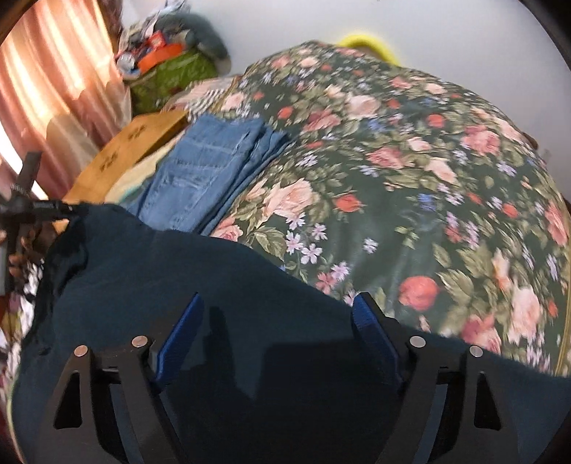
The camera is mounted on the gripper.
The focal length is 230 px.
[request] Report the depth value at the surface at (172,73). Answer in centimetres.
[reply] 94.9 centimetres
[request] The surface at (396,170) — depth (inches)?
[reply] 7.9 inches
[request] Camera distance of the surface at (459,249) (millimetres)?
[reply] 137 millimetres
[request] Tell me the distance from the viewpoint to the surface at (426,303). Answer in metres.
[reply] 0.129 metres
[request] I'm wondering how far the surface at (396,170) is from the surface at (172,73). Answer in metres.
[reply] 1.384 metres
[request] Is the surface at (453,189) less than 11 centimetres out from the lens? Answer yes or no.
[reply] No
